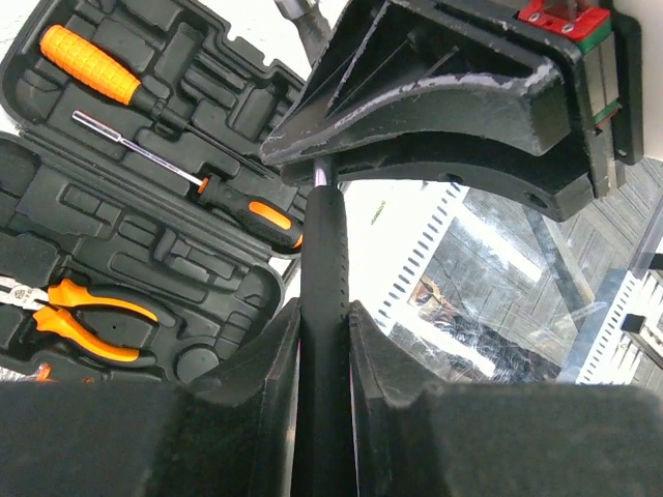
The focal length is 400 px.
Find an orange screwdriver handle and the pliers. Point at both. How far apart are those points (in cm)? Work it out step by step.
Orange screwdriver handle: at (65, 49), depth ≈ 27.5 cm
Pliers: at (49, 302), depth ≈ 29.3 cm
Difference across the image ≈ 17.9 cm
Depth difference = 29.3 - 27.5 = 1.8 cm
Total distance = √(difference across the image² + depth difference²) = √(17.9² + 1.8²) = 18.0 cm
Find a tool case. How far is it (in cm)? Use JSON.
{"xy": [93, 214], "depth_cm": 30.0}
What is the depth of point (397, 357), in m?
0.087
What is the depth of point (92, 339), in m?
0.308
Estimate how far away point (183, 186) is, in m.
0.322
